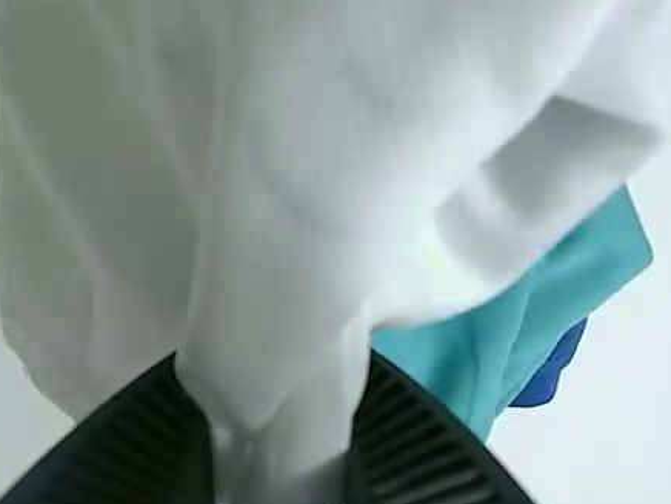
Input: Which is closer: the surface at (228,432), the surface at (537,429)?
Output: The surface at (228,432) is nearer.
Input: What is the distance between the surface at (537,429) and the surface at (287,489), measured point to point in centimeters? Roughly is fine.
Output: 23 centimeters
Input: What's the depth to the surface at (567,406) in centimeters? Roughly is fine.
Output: Approximately 34 centimeters.
